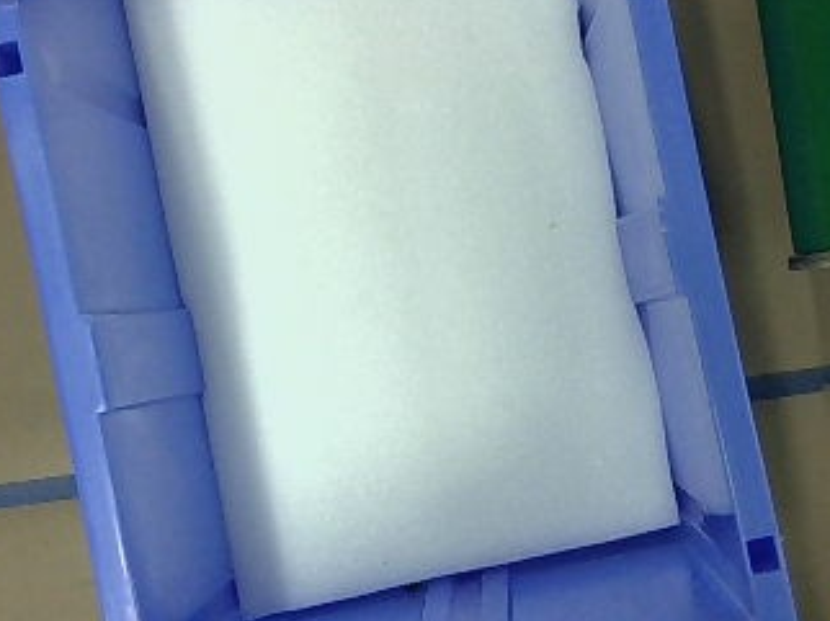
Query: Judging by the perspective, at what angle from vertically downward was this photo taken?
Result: Roughly 5°.
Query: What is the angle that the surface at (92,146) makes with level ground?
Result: Roughly 87°.
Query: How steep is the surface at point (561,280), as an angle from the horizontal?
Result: Roughly 2°.
